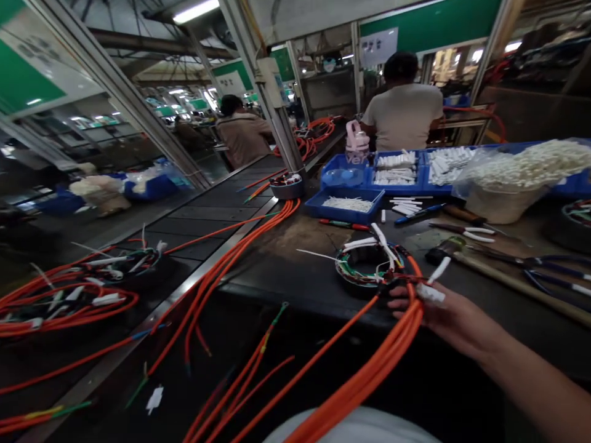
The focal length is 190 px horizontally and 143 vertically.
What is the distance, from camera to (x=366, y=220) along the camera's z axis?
0.475 metres

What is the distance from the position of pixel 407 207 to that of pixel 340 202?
0.196m

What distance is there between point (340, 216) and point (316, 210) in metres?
0.081

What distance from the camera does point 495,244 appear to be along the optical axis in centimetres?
34.4

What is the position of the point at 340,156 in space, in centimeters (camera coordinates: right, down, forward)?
(18.5, -34.6, 75.2)

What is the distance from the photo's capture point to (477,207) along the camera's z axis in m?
0.393

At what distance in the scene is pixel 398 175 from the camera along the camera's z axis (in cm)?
60.5

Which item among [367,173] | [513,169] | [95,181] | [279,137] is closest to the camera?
[513,169]

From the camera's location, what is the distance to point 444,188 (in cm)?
47.8

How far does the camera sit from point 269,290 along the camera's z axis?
1.492ft

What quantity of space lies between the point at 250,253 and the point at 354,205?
1.122 ft

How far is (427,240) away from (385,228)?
3.96 inches

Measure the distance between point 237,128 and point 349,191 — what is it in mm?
1385

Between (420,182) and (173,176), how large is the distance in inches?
43.94

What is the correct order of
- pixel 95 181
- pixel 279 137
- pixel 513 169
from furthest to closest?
pixel 95 181 → pixel 279 137 → pixel 513 169

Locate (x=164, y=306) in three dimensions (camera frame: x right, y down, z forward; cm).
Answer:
(-27.7, 24.2, 46.0)

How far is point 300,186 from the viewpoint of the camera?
27.24 inches

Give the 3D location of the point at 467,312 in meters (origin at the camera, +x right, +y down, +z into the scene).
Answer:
(0.195, 0.137, 0.195)

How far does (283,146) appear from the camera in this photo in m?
0.675

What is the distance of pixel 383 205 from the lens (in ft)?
1.801

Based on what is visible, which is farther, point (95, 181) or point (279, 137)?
point (95, 181)

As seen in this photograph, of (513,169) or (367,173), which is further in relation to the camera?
(367,173)
